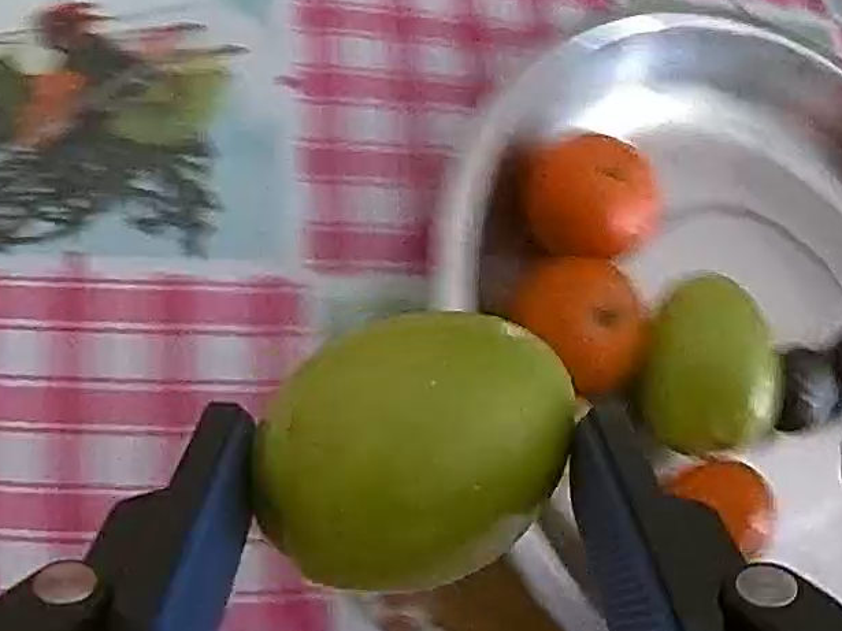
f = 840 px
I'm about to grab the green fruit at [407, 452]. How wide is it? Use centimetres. 4.4 cm or so.
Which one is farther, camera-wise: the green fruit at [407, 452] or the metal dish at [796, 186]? I think the metal dish.
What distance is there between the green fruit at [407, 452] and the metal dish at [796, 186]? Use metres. About 0.242 m apart.
